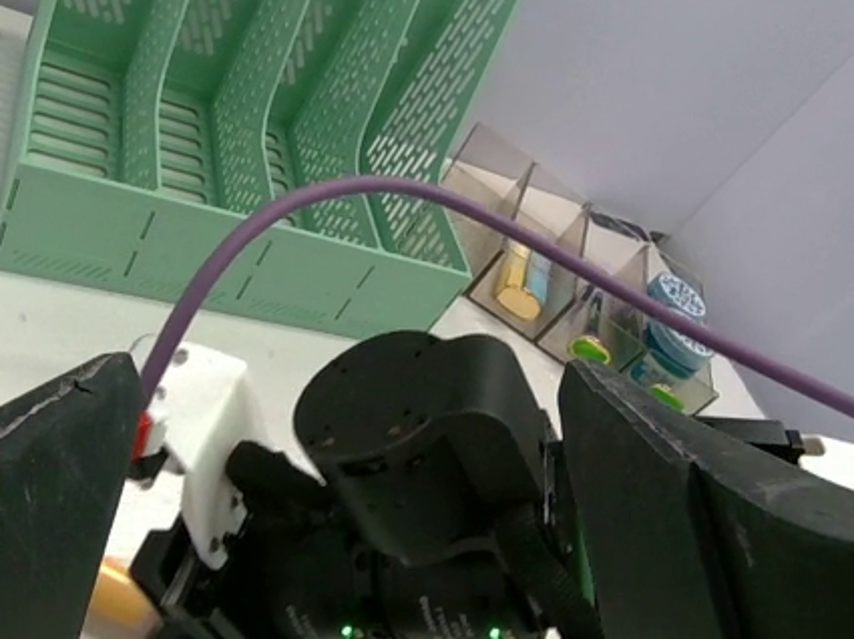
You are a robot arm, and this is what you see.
fingertips → the yellow cap located at (x=115, y=597) - 29cm.
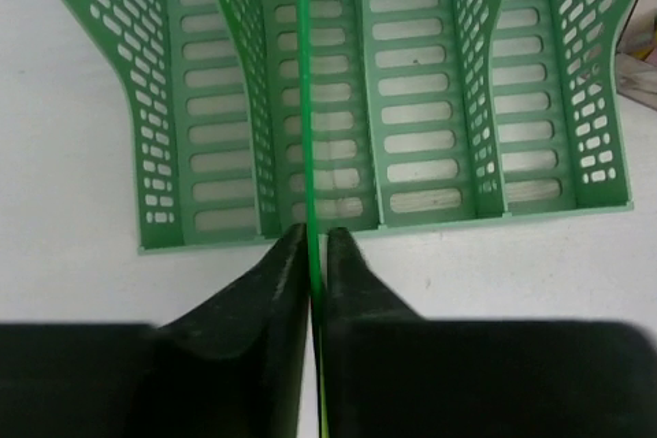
fingertips → the rack located at (x=418, y=92) - 31cm.
